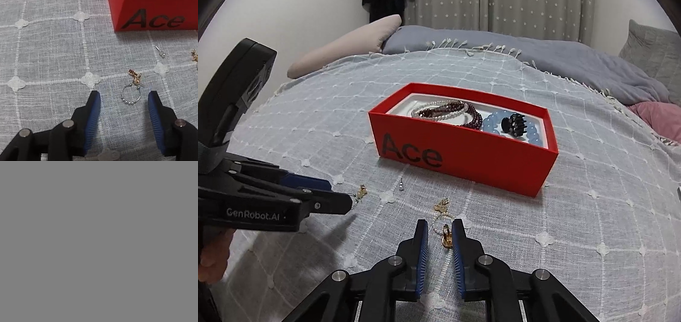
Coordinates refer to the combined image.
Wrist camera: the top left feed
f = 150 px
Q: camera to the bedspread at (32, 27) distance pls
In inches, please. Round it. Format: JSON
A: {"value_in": 6}
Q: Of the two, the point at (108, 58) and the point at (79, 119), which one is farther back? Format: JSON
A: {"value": "point at (108, 58)"}
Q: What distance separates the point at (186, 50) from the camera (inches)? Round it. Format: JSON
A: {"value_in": 6}
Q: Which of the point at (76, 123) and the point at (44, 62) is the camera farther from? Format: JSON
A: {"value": "point at (44, 62)"}
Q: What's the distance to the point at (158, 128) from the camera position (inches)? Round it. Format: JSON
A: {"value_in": 3}
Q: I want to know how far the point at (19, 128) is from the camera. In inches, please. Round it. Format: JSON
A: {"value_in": 5}
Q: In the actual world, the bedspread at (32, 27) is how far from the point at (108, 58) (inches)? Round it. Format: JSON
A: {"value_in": 4}
